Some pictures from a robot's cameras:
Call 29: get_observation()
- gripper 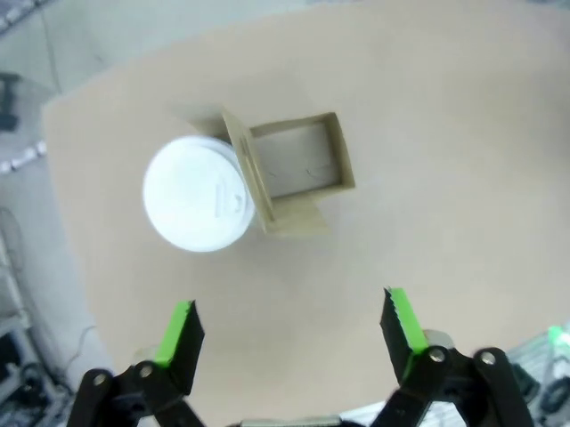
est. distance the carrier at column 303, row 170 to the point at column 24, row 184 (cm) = 175
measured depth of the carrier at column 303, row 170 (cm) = 41
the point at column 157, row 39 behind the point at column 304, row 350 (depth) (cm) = 84
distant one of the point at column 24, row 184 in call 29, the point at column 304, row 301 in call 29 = point at column 24, row 184 in call 29
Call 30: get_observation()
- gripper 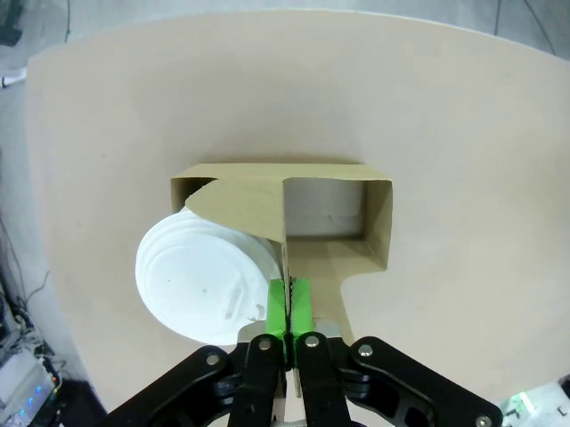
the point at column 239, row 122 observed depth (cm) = 32
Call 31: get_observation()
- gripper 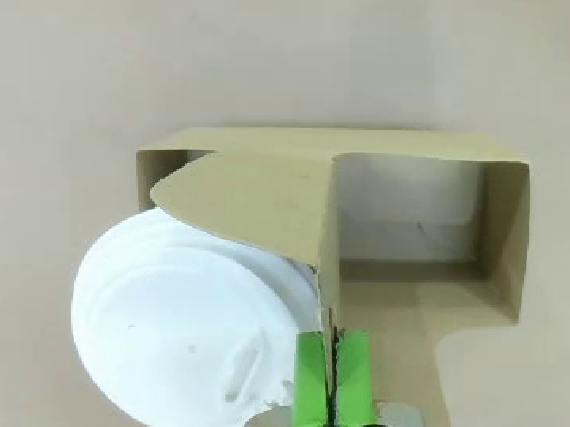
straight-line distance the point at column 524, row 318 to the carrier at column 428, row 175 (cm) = 14
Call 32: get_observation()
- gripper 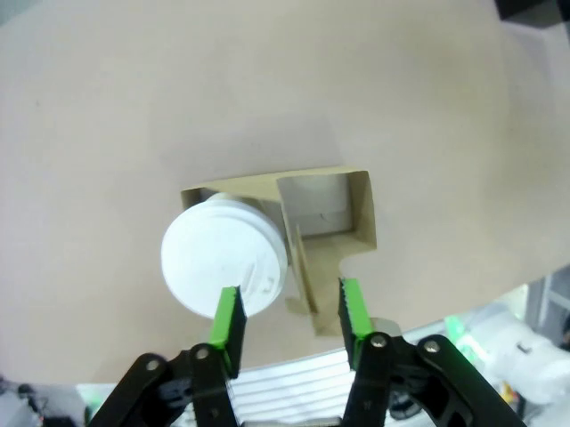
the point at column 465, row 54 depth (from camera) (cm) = 37
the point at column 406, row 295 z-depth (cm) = 42
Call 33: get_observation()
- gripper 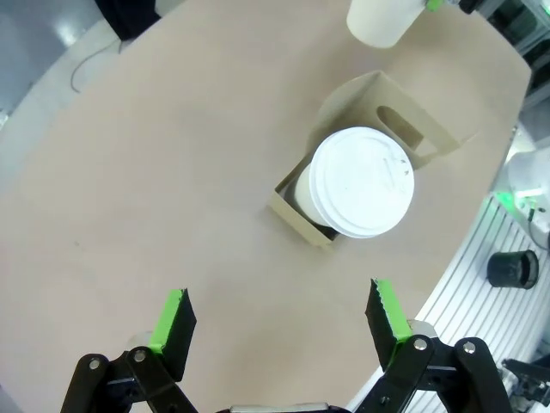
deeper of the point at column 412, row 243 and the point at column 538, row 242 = point at column 538, row 242
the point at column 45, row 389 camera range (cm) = 33
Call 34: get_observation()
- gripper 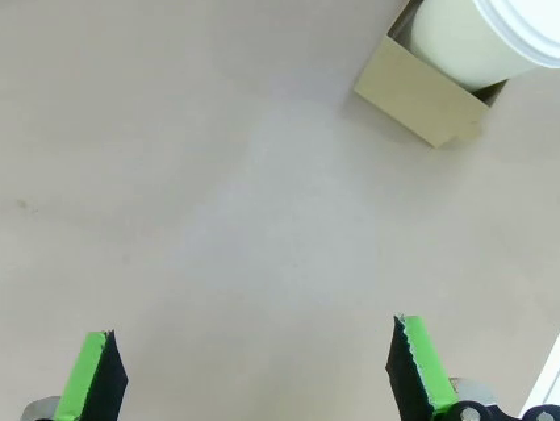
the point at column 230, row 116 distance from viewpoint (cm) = 36
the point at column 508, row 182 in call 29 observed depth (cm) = 41
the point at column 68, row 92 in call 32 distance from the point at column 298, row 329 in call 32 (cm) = 45
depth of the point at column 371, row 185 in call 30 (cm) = 32
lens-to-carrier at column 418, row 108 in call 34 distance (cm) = 33
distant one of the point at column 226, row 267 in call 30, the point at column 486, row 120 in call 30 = point at column 486, row 120 in call 30
